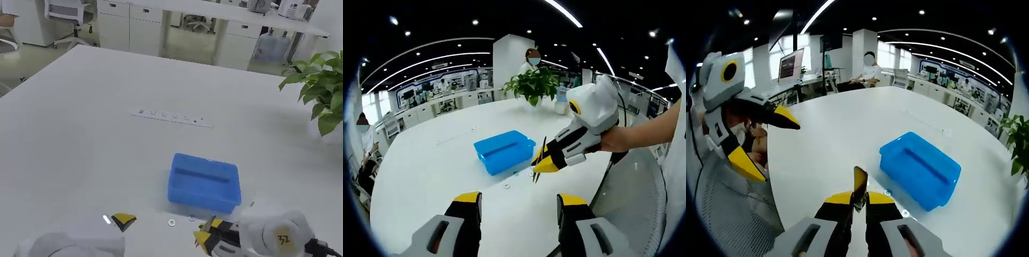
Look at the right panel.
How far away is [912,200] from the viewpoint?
0.177 m

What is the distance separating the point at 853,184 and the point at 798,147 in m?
0.195

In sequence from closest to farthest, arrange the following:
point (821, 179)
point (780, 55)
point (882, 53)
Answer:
1. point (821, 179)
2. point (780, 55)
3. point (882, 53)

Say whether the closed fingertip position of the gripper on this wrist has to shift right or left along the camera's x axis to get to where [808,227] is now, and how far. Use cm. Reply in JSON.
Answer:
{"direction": "left", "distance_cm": 3.2}

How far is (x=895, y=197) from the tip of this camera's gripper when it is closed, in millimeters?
105

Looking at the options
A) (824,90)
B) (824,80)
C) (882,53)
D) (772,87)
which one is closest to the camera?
(772,87)

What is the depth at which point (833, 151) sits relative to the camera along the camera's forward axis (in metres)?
0.286

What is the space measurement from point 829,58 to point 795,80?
1.252 metres

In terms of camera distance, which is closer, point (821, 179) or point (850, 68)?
point (821, 179)

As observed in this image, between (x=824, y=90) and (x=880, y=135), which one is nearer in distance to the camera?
(x=880, y=135)

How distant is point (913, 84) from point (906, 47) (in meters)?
3.942

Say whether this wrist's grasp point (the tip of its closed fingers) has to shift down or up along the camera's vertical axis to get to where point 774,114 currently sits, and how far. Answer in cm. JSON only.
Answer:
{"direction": "up", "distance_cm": 9.4}

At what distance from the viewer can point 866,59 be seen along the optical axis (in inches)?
71.71

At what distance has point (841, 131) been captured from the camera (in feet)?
1.195

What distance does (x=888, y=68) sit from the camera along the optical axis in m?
4.438

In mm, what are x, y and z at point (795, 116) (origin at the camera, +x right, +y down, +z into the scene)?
(-293, -93, 459)

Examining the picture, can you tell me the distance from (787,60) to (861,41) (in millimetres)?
3524

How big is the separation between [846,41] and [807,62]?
1.754 m

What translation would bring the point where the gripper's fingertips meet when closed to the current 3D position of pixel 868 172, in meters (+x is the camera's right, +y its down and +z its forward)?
(0.016, 0.017, 0.110)

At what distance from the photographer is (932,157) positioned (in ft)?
0.758

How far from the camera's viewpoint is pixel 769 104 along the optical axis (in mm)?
128

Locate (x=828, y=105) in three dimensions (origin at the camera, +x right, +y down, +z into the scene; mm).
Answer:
(-157, -162, 558)

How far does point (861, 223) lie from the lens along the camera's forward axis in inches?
5.76

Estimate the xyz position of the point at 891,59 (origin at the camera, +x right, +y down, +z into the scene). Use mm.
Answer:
(1572, -3811, 4462)

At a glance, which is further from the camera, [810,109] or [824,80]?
[824,80]

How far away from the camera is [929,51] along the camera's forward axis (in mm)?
3473

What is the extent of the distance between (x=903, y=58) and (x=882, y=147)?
6.472 metres
